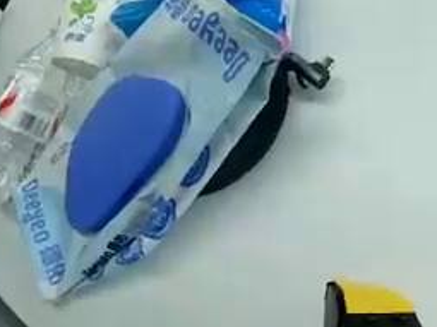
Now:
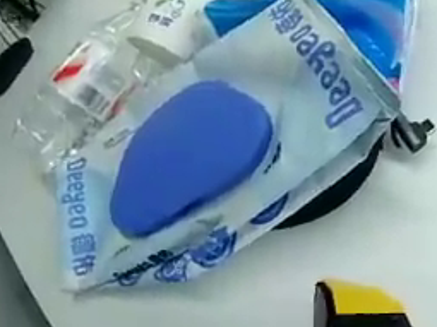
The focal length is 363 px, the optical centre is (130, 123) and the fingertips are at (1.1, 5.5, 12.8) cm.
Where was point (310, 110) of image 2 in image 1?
[209, 74]
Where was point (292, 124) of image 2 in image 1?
[196, 89]
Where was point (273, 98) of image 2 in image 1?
[179, 75]
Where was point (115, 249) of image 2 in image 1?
[79, 249]
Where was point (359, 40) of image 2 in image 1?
[246, 7]
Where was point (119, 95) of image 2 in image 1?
[55, 115]
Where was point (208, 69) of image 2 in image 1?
[122, 68]
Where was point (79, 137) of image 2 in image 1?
[28, 162]
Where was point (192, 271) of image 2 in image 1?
[147, 246]
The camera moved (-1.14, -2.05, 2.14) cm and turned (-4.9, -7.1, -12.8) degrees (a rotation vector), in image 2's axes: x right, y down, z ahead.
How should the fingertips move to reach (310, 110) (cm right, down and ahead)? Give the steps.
Match in image 1: (209, 74)
Lens distortion: noticeable, but triangulation still works here
Without the rotation = (209, 74) rotated by (4.9, 7.1, 12.8) degrees = (272, 65)
Parallax in y = 65 - 110 = -45 px
Pixels from centre = 65 - 123 = -58 px
Depth = (focal length × move down - pixels from centre × move ahead) / parallax = (363 × (-2.05) - (-58) × 2.14) / (-45) = (-744.15 - (-124.12)) / (-45) = -620.03 / (-45) = 13.8 cm
Right of the camera ≈ 7.5 cm
Down from the camera ≈ -0.6 cm
Offset = (right, down, depth) - fingertips = (7.5, -0.6, 13.8) - (1.1, 5.5, 12.8) = (6.4, -6.1, 1.0) cm
Would the fingertips close on that exact spot? no
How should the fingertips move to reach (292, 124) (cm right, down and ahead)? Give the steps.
Match in image 1: (196, 89)
Lens distortion: noticeable, but triangulation still works here
Without the rotation = (196, 89) rotated by (4.9, 7.1, 12.8) degrees = (254, 77)
Parallax in y = 77 - 124 = -47 px
Pixels from centre = 77 - 123 = -46 px
Depth = (focal length × move down - pixels from centre × move ahead) / parallax = (363 × (-2.05) - (-46) × 2.14) / (-47) = (-744.15 - (-98.44)) / (-47) = -645.71 / (-47) = 13.7 cm
Right of the camera ≈ 6.6 cm
Down from the camera ≈ 0.0 cm
Offset = (right, down, depth) - fingertips = (6.6, 0.0, 13.7) - (1.1, 5.5, 12.8) = (5.5, -5.5, 0.9) cm
Would the fingertips close on that exact spot? no
